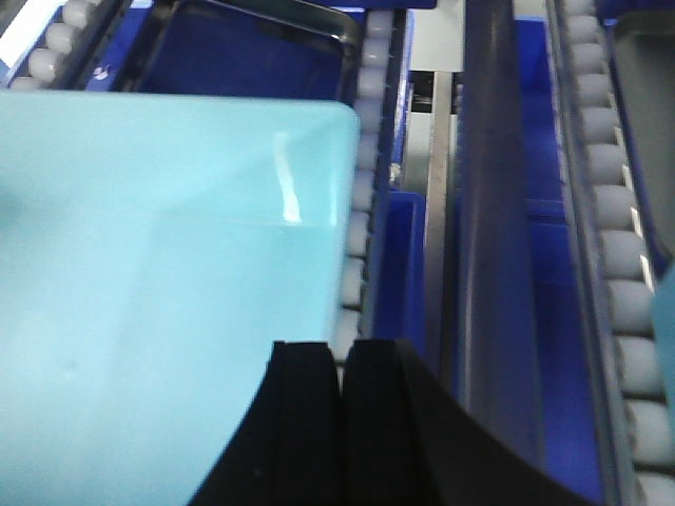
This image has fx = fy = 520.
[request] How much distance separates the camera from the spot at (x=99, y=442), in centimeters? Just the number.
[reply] 27.8
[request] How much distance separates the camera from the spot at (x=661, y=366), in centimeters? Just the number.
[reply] 28.2
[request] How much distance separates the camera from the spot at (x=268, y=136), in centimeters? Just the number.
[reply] 27.5
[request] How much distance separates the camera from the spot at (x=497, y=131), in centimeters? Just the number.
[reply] 35.1
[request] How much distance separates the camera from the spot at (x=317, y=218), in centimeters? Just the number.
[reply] 32.6
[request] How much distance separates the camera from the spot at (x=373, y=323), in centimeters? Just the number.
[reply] 35.7
